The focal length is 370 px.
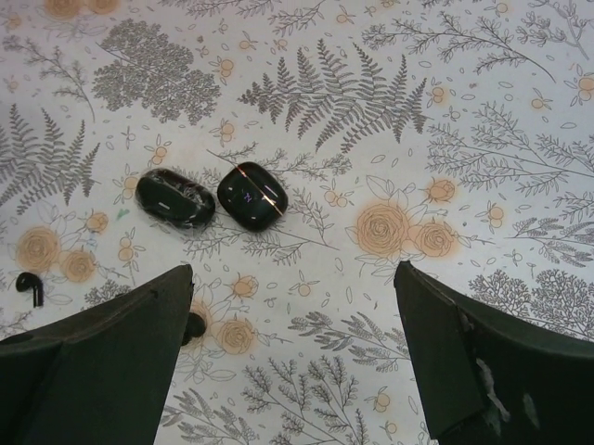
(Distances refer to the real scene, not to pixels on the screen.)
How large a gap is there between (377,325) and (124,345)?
0.712ft

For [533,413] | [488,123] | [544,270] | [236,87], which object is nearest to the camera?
[533,413]

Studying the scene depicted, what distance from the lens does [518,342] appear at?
0.071m

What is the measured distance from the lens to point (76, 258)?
1.001ft

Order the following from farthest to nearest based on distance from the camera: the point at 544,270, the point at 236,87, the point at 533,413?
the point at 236,87 → the point at 544,270 → the point at 533,413

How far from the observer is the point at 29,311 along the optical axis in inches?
11.88

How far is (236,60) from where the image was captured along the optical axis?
320mm

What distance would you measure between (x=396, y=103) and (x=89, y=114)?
270mm

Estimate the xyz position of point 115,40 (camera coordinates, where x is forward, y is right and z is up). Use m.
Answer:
(0.334, -0.168, 0.173)

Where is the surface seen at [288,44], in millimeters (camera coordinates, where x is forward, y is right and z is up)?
(318, -8, 159)

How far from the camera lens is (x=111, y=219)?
30.7cm

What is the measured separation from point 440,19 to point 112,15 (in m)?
0.298

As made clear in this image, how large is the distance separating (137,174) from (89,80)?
106 mm

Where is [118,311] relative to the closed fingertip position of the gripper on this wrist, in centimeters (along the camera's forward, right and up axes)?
(-5.5, -4.5, -0.3)

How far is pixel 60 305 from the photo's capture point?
0.300 meters

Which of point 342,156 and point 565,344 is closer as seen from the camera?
point 565,344

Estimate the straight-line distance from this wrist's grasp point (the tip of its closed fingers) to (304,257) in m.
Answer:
0.140

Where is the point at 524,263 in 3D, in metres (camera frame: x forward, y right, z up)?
(0.273, 0.172, -0.028)

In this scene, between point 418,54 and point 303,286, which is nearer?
point 303,286

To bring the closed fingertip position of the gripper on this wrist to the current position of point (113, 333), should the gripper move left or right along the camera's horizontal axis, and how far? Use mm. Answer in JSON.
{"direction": "left", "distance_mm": 42}

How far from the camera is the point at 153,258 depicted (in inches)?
11.78

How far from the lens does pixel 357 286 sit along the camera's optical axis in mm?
282

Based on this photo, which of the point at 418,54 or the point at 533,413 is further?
the point at 418,54

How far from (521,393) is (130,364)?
3.52 inches

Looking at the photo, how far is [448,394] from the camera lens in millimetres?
98

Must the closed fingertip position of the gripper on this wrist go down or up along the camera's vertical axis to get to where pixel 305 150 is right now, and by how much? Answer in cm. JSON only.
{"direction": "up", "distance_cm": 8.2}

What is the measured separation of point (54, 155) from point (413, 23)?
335 millimetres
